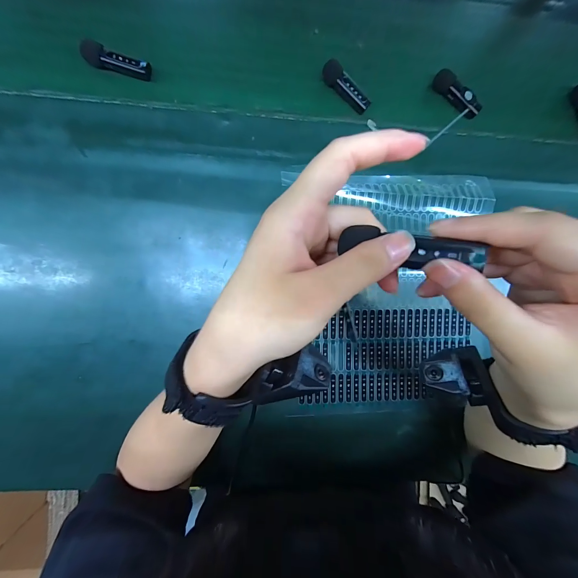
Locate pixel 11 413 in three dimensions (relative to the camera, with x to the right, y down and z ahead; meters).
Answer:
(-0.287, 0.128, 0.281)

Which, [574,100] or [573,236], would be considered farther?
[574,100]

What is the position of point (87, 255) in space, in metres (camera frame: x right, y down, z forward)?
(-0.208, -0.034, 0.282)

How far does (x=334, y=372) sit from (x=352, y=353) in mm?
30

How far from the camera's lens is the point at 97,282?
0.286 m

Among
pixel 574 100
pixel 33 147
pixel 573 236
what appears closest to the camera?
pixel 573 236

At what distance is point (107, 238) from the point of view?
284 mm

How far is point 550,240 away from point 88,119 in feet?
1.254

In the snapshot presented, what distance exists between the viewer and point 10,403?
0.279 meters

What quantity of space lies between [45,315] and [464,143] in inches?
19.52

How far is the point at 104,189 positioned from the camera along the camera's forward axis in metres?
0.278

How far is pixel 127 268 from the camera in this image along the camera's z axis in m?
0.292

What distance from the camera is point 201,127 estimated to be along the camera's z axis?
285 millimetres

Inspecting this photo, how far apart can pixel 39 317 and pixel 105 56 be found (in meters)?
0.271

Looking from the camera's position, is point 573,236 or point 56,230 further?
point 56,230

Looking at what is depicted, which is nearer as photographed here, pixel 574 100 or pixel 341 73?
pixel 341 73

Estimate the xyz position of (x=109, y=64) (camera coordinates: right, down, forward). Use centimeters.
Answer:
(-18.1, -22.7, 27.6)

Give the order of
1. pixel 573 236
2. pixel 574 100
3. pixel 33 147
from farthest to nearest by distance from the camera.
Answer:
pixel 574 100
pixel 33 147
pixel 573 236

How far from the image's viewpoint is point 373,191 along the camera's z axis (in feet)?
0.953

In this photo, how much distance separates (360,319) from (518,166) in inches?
10.51

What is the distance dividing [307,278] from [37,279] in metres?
0.316

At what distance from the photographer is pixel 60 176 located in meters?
0.272

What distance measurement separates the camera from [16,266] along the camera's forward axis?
276 millimetres
